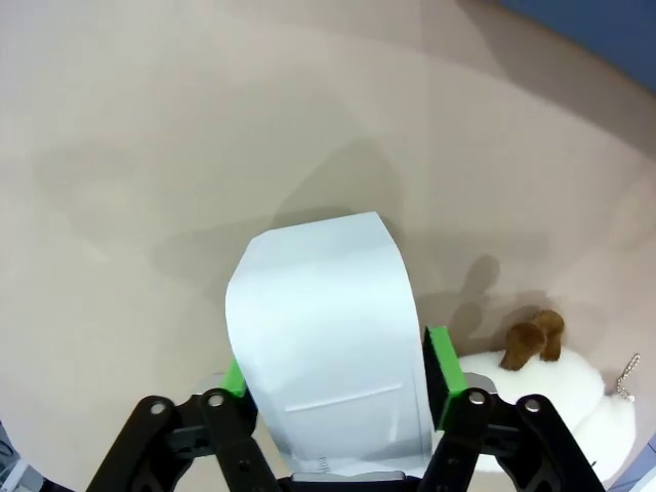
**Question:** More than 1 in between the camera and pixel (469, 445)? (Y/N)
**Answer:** Y

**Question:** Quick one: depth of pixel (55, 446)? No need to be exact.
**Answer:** 21 cm

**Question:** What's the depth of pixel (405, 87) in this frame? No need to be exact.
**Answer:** 13 cm

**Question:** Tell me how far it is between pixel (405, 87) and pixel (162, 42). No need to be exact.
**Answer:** 10 cm

